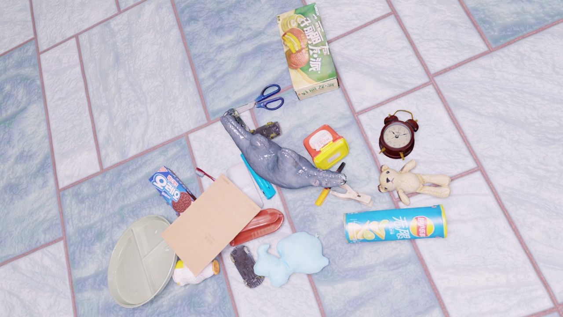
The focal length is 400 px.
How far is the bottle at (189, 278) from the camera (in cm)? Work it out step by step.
Opposite edges: (173, 272), (219, 272)
Actual size parallel to the image plane: about 11.2 cm
Size in the image = 219 - 173 = 46 px
Distance = focal length * actual size / size in the image = 400 * 11.2 / 46 = 97.4 cm
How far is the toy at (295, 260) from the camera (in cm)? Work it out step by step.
Opposite edges: (254, 271), (322, 246)
Actual size parallel to the image plane: about 16.8 cm
Size in the image = sqrt((322 - 254)^2 + (271 - 246)^2) = 72 px
Distance = focal length * actual size / size in the image = 400 * 16.8 / 72 = 93.3 cm
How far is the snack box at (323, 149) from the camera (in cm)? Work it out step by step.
Opposite edges: (313, 162), (344, 139)
Actual size parallel to the image plane: about 9.4 cm
Size in the image = sqrt((344 - 313)^2 + (162 - 139)^2) = 39 px
Distance = focal length * actual size / size in the image = 400 * 9.4 / 39 = 96.4 cm
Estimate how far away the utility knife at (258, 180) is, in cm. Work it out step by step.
Opposite edges: (240, 153), (272, 197)
Actual size parallel to the image plane: about 13.7 cm
Size in the image = sqrt((272 - 240)^2 + (197 - 153)^2) = 54 px
Distance = focal length * actual size / size in the image = 400 * 13.7 / 54 = 101.5 cm
